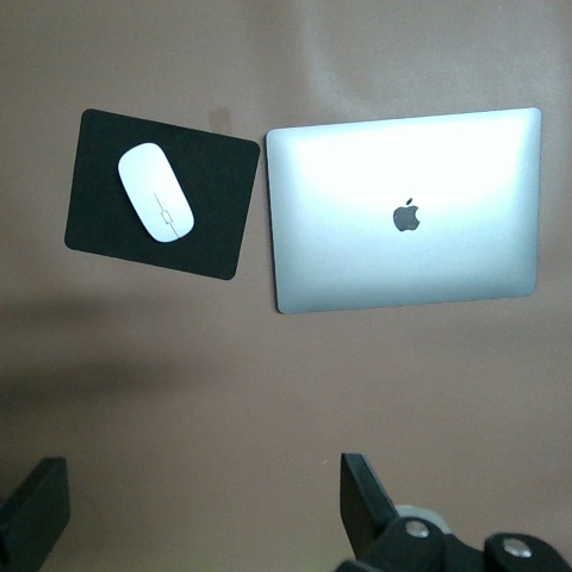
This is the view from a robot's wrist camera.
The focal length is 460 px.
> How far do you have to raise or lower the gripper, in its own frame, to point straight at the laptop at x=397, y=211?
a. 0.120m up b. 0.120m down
a
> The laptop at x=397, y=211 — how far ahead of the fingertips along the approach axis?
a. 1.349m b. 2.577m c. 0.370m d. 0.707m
c
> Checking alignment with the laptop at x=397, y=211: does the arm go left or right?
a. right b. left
a
